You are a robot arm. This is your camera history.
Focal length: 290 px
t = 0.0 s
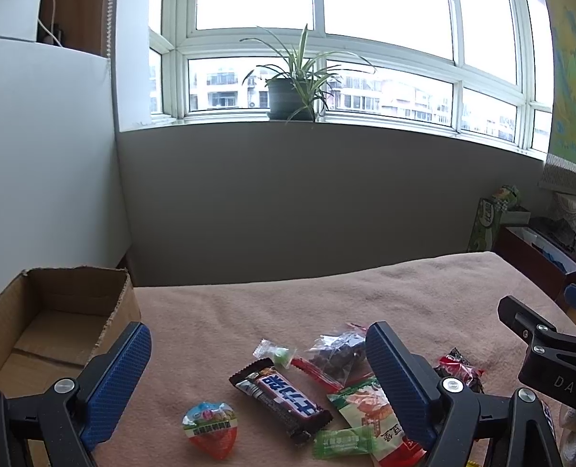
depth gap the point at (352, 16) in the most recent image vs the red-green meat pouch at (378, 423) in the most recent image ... 40.7 inches
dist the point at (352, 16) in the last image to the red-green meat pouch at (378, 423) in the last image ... 66.5 inches
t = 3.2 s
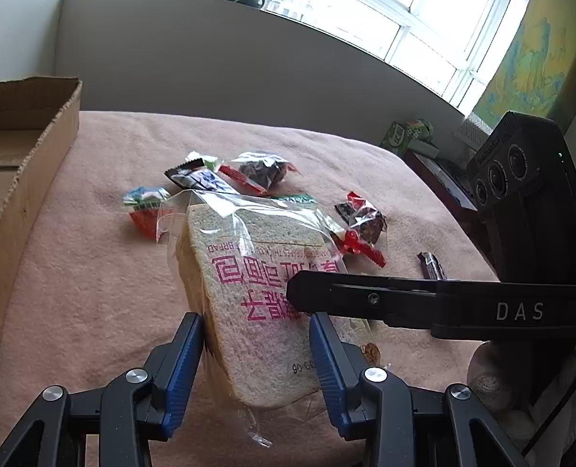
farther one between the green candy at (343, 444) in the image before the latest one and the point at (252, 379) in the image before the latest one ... The point at (252, 379) in the image before the latest one
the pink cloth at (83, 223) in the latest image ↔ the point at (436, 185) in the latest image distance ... 37.5 inches
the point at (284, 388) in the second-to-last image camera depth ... 8.3 inches
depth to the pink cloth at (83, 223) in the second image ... 7.3 inches
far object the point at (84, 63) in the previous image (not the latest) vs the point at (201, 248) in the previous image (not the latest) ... The point at (201, 248) in the previous image (not the latest)
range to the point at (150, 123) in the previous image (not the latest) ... 33.7 inches
